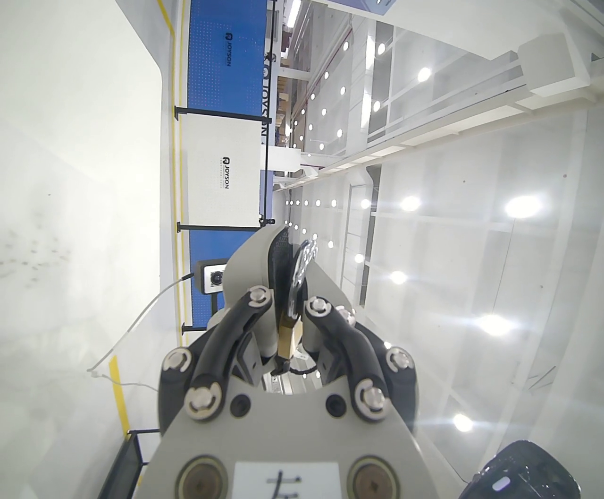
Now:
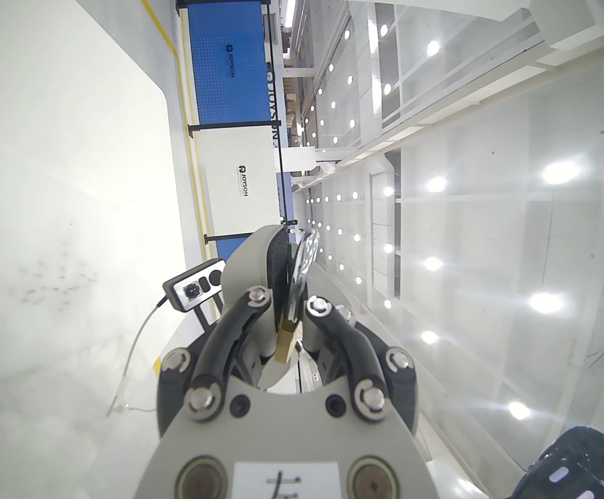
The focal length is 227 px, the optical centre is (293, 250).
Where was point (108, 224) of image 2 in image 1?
[87, 200]
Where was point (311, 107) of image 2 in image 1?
[302, 111]
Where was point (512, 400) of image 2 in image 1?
[457, 413]
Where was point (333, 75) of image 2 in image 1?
[328, 83]
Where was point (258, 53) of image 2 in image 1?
[256, 47]
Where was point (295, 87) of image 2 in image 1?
[288, 88]
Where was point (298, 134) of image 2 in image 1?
[286, 135]
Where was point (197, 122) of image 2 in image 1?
[185, 105]
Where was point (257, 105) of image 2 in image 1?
[249, 98]
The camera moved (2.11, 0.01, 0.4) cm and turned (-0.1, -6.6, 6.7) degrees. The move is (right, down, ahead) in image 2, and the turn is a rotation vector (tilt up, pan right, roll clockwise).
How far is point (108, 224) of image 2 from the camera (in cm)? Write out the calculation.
Same point in image 1: (87, 200)
Lens distortion: too large to triangulate
Depth by eye ≈ 32.6 cm
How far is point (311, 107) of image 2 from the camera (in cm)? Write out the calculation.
Same point in image 1: (302, 111)
Lens distortion: small
Corrected for the turn = (302, 111) rotated by (0.1, 6.6, -6.7) degrees = (312, 108)
Parallax in x = 312 - 311 = 1 px, too small to triangulate
Depth by eye ≈ 849.5 cm
